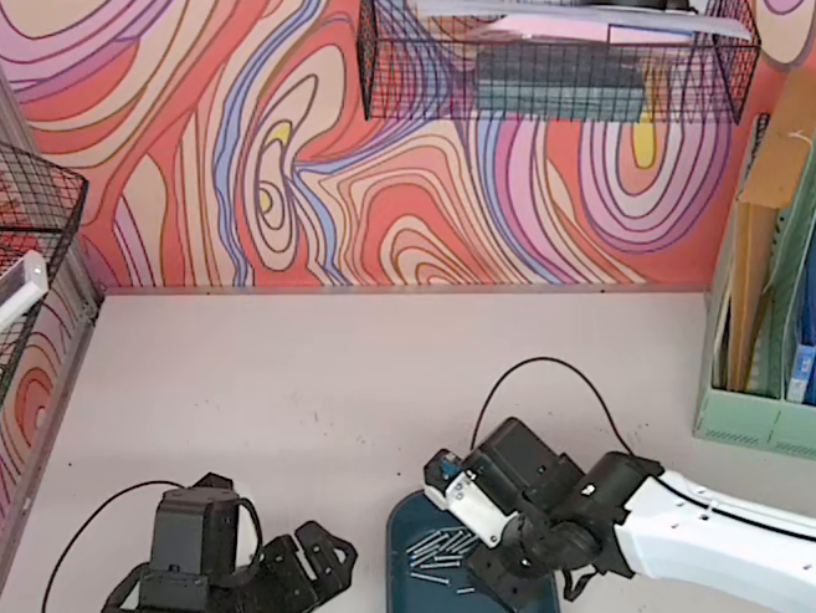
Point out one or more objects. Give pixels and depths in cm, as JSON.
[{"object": "brown folder", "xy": [783, 156], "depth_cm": 87.9}]
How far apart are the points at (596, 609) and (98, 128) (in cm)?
79.1
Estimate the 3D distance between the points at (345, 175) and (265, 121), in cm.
11.5
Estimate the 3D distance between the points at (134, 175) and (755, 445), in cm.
81.8
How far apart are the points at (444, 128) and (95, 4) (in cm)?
39.6
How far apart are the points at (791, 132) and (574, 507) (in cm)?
47.9
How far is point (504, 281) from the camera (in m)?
1.262
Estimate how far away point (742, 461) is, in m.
1.058
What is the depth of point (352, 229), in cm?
119.6
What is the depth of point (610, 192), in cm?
115.7
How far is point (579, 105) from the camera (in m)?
0.845
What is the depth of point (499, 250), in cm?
122.5
